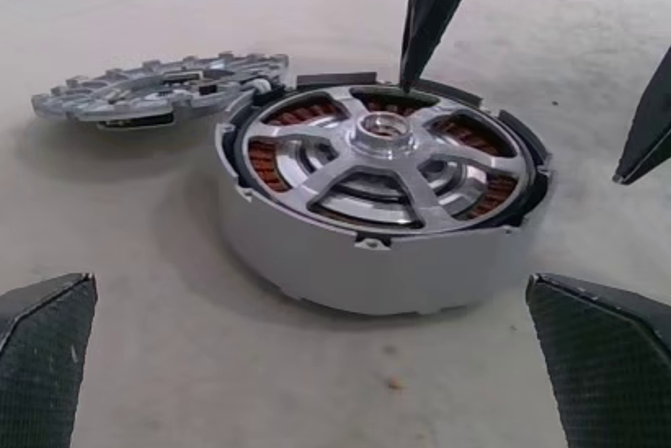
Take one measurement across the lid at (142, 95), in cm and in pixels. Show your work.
Actual size ≈ 8.7 cm
Edges: (36, 113), (286, 72)
Size in pixels = sqrt((286 - 36)^2 + (113 - 72)^2) = 253 px
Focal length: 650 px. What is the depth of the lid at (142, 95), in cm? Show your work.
Depth = focal length * actual size / size in pixels = 650 * 8.7 / 253 = 22.4 cm
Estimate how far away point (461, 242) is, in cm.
15.1
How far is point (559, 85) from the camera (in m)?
0.277
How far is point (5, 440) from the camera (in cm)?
6.8
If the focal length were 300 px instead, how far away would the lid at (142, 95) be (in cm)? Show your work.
Depth = focal length * actual size / size in pixels = 300 * 8.7 / 253 = 10.3 cm
